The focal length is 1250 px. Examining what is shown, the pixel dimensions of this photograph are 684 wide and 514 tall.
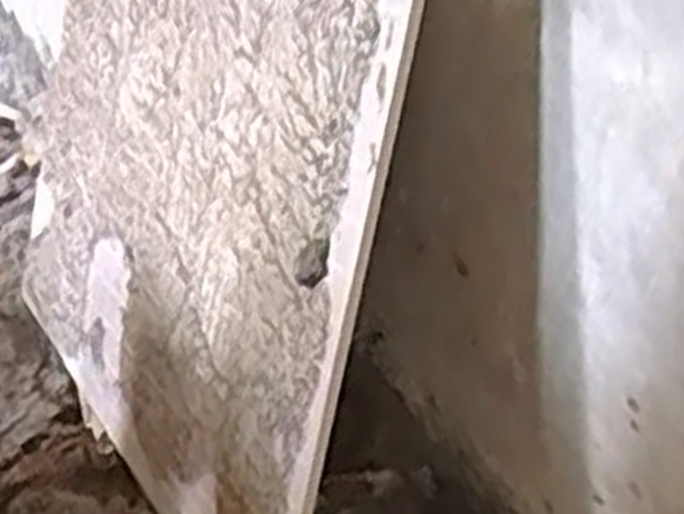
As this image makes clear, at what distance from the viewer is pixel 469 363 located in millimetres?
729

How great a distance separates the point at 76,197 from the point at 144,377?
0.235 m

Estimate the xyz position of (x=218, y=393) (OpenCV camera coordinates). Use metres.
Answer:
(-0.071, 0.079, 0.719)

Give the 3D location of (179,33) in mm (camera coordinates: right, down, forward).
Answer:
(-107, -148, 829)

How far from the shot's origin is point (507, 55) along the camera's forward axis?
623 mm

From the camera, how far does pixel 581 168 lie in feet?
1.916

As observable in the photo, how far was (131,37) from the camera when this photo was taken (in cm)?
92.2

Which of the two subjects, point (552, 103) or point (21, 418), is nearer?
point (552, 103)

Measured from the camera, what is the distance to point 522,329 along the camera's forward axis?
0.665 metres

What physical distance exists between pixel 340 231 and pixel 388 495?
0.244 m

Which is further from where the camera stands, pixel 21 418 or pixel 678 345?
pixel 21 418

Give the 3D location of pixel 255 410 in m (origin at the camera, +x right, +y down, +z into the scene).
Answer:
(-0.047, 0.082, 0.671)

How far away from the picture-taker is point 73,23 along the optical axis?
1.072 meters

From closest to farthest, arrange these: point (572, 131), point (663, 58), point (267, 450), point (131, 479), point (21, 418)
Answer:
point (663, 58) → point (572, 131) → point (267, 450) → point (131, 479) → point (21, 418)

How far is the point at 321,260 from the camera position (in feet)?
2.007

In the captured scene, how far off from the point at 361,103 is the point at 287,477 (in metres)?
0.192

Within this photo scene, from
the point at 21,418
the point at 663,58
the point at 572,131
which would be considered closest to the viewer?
the point at 663,58

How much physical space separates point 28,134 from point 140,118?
78.1 centimetres

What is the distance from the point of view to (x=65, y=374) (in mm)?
1000

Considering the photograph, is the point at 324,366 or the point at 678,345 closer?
the point at 678,345

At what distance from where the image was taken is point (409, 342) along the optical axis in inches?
31.07

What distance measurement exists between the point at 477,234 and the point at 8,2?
1.339 metres

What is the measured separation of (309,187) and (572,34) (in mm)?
153
